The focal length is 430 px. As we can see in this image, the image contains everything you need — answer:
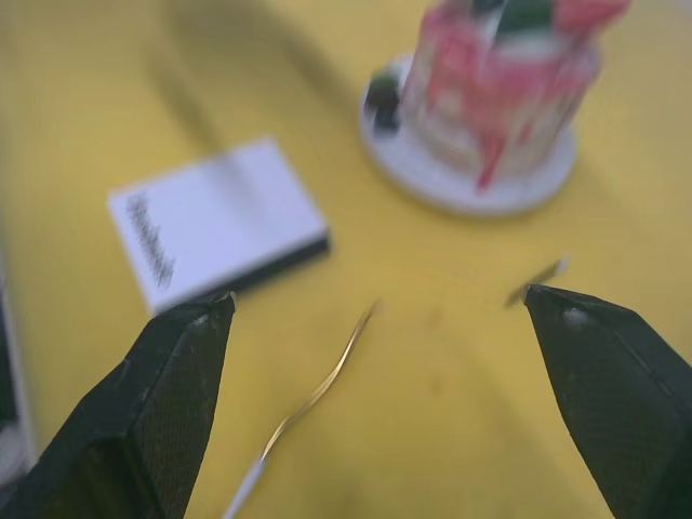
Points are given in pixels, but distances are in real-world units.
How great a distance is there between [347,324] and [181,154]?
0.131m

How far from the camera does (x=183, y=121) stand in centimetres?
24.0

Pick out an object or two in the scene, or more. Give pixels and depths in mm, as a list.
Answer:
- matchbox [217, 222]: 200 mm

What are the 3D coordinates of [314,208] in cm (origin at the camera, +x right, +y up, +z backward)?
(-1.6, 2.5, -20.9)

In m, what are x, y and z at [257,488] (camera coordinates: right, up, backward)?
(-0.033, -0.086, -0.157)

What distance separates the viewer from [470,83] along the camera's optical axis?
18.5 centimetres

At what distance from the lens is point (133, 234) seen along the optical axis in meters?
0.194

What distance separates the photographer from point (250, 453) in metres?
0.162

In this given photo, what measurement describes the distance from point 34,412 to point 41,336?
0.104 ft

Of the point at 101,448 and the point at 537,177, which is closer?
the point at 101,448

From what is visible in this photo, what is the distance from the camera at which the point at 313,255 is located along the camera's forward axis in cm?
20.2

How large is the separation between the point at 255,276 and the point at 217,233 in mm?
28

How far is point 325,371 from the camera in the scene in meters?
0.179

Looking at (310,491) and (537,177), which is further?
(537,177)

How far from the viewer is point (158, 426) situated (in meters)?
0.062

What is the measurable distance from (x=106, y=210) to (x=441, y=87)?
0.573 ft

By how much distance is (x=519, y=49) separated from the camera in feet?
0.574

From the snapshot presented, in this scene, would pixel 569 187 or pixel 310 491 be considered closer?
pixel 310 491
